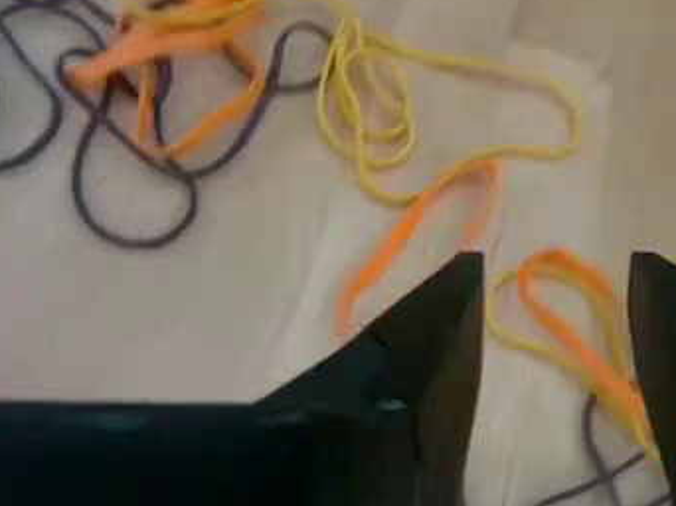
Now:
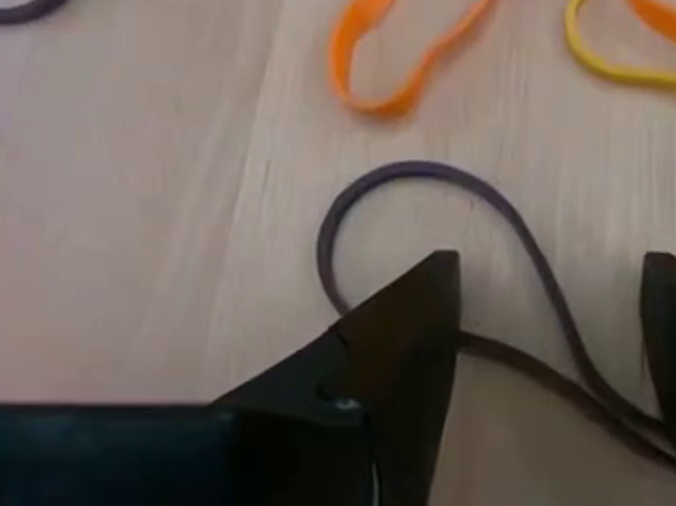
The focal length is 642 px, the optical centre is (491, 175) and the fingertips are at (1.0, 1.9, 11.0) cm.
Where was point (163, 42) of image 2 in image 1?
[233, 277]
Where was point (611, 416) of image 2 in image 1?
out of view
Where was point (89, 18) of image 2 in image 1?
[187, 252]
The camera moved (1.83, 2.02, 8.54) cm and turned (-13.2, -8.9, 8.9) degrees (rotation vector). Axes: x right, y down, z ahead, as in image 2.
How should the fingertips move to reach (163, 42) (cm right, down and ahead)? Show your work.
Same point in image 1: (233, 277)
Lens distortion: small
With the camera's turn undone = (233, 277) rotated by (13.2, 8.9, -8.9) degrees = (352, 156)
Parallax in x = 352 - 163 = 189 px
Pixels from centre = 352 - 491 = -139 px
Depth = (focal length · move right - pixels from centre · move ahead) / parallax = (642 · 1.83 - (-139) · 8.54) / 189 = (1174.86 - (-1187.06)) / 189 = 2361.92 / 189 = 12.5 cm
Right of the camera = (x - centre x) · depth / focal length = (163 - 491) · 12.5 / 642 = -6.4 cm
Down from the camera = (y - centre y) · depth / focal length = (42 - 175) · 12.5 / 642 = -2.6 cm
Offset = (right, down, depth) - fingertips = (-6.4, -2.6, 12.5) - (1.0, 1.9, 11.0) = (-7.4, -4.5, 1.5) cm
Between the fingers? no
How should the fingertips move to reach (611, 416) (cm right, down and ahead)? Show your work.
Same point in image 1: out of view, so can't triangulate
Depth ≈ 10.1 cm
Right of the camera = (x - centre x) · depth / focal length = (611 - 491) · 10.1 / 642 = 1.9 cm
Down from the camera = (y - centre y) · depth / focal length = (416 - 175) · 10.1 / 642 = 3.8 cm
Offset = (right, down, depth) - fingertips = (1.9, 3.8, 10.1) - (1.0, 1.9, 11.0) = (0.9, 1.9, -0.9) cm
Between the fingers? maybe
